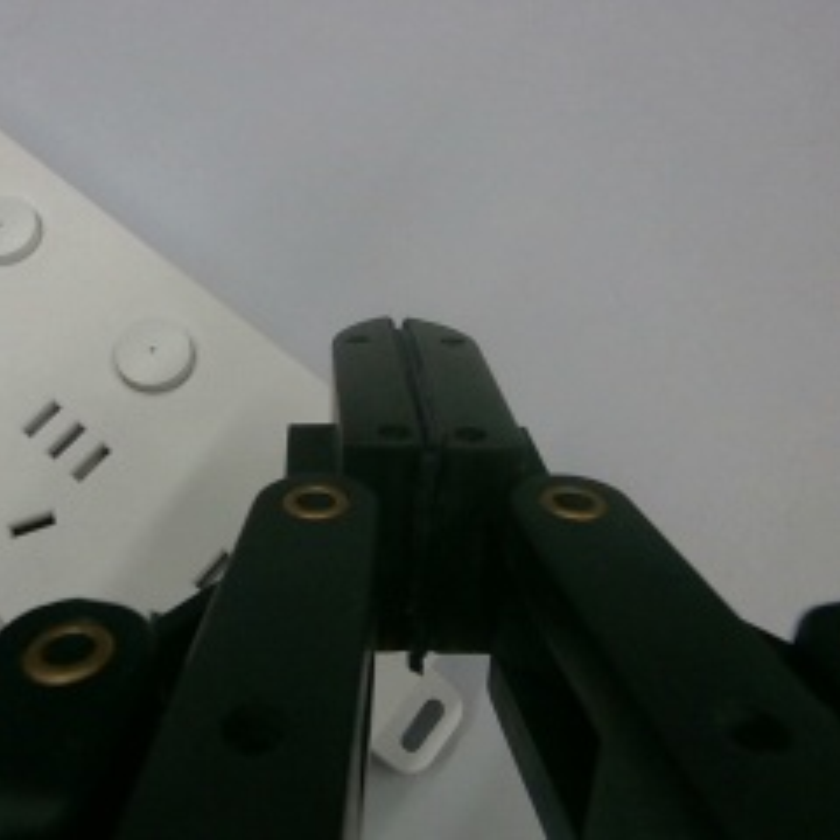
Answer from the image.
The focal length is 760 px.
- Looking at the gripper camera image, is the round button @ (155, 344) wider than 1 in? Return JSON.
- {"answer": false}
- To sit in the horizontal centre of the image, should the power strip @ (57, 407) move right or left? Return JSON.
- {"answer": "right"}
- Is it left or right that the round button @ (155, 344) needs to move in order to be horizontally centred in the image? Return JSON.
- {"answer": "right"}
